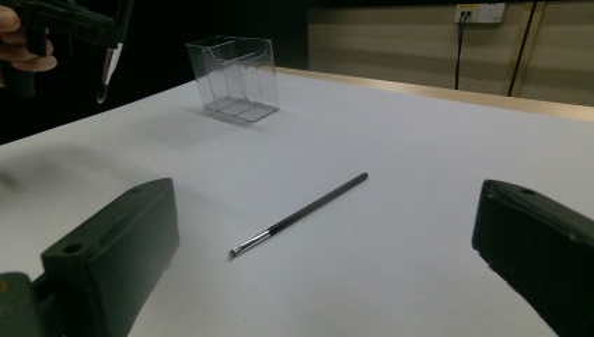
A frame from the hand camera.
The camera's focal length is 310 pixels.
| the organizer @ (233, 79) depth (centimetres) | 40.9 |
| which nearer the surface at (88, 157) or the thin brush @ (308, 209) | thin brush @ (308, 209) |
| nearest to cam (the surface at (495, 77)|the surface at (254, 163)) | surface at (254, 163) |
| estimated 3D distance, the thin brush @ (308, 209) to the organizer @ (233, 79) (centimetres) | 23.5 |
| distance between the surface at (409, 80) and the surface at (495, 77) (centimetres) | 36.8 |
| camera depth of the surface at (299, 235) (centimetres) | 24.1 |
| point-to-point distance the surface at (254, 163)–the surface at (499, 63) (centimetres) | 138.2 |
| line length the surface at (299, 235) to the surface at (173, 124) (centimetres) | 31.1 |
